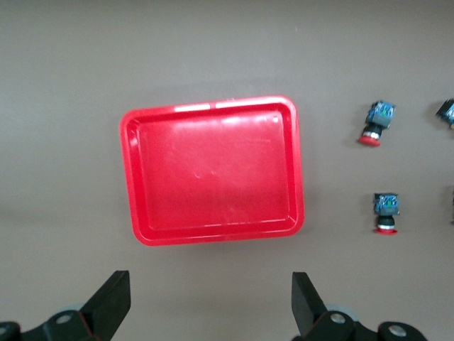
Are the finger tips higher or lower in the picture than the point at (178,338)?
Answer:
higher
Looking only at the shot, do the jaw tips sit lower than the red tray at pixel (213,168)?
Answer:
yes
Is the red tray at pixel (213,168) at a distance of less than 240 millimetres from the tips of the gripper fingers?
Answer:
no
